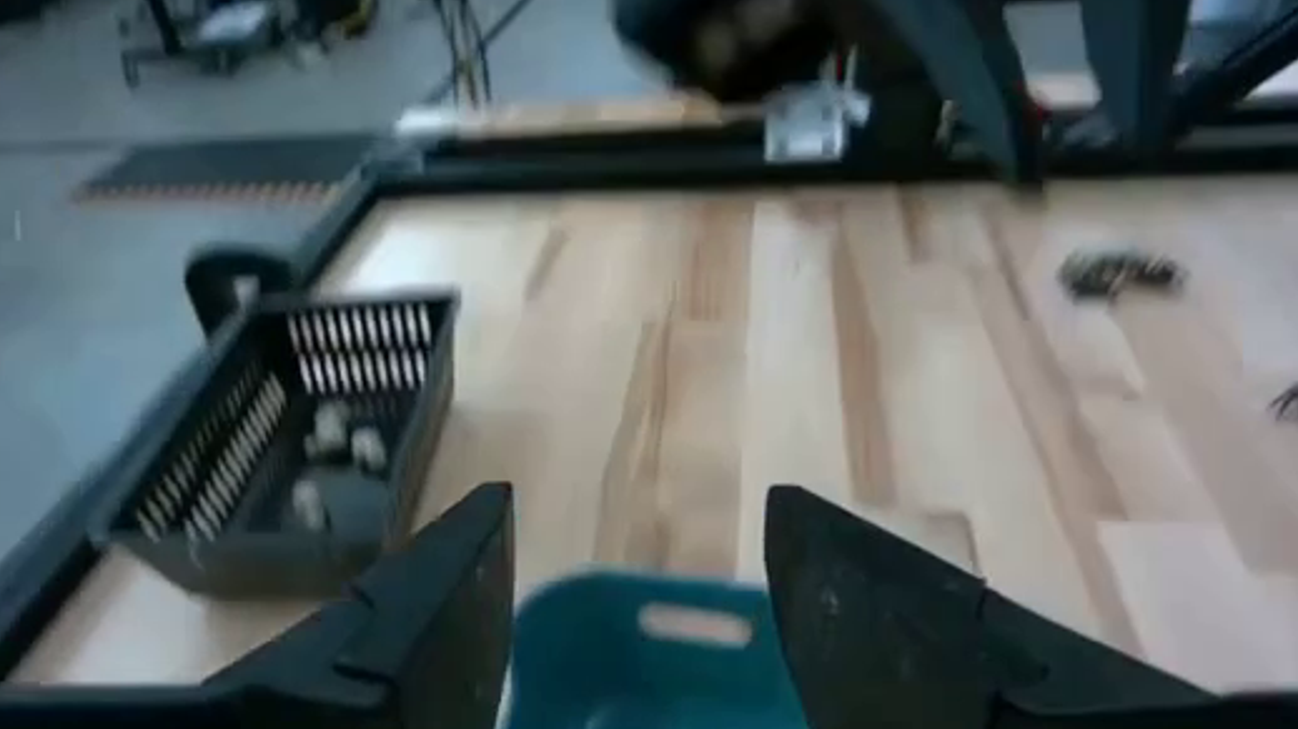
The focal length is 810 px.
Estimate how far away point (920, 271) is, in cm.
44.2
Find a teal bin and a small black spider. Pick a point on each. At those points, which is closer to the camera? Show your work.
Teal bin: pixel (647, 657), depth ~ 25.2 cm
Small black spider: pixel (1098, 274), depth ~ 41.7 cm
Compare the depths: 25.2 < 41.7
Closer to the camera: teal bin
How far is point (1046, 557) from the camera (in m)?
0.293
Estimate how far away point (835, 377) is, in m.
0.385
